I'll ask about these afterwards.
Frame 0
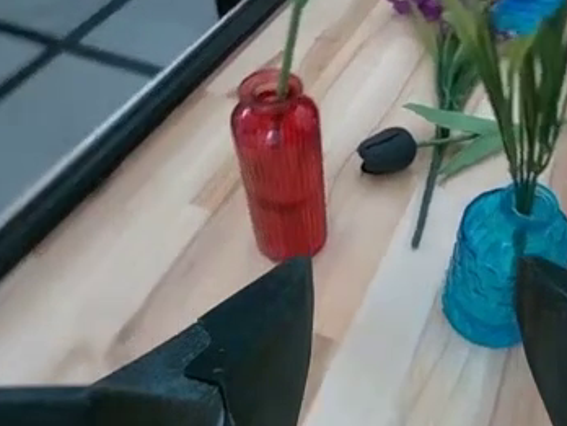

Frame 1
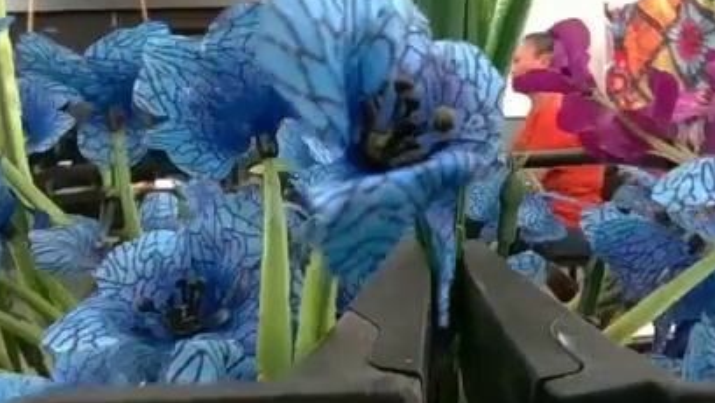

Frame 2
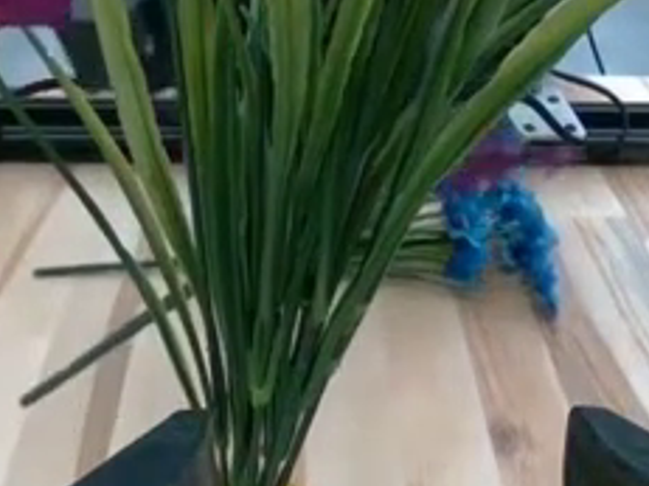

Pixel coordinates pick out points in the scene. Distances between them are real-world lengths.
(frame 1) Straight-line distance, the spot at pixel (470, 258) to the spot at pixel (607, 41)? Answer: Straight-line distance, the spot at pixel (470, 258) to the spot at pixel (607, 41): 3.544 metres.
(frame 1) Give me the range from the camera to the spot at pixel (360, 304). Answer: From the lens, the spot at pixel (360, 304) is about 0.077 metres away.
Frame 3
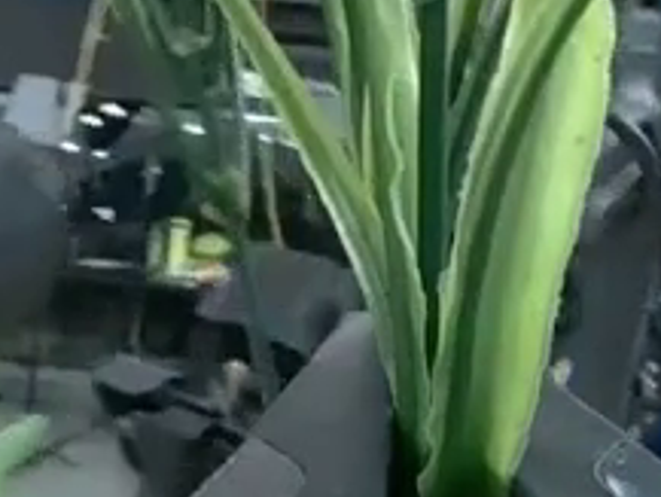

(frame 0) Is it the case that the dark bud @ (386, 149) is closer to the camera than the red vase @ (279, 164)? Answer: No.
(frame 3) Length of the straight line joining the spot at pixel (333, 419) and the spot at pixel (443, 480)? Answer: The spot at pixel (333, 419) and the spot at pixel (443, 480) are 0.011 metres apart.
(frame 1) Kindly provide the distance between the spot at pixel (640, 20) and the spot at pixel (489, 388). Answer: The real-world distance between the spot at pixel (640, 20) and the spot at pixel (489, 388) is approximately 3.239 metres.
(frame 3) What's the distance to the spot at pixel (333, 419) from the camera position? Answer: The camera is separated from the spot at pixel (333, 419) by 0.079 metres.
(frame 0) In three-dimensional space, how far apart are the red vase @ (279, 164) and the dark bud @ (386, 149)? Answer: Straight-line distance, the red vase @ (279, 164) to the dark bud @ (386, 149): 0.128 metres.
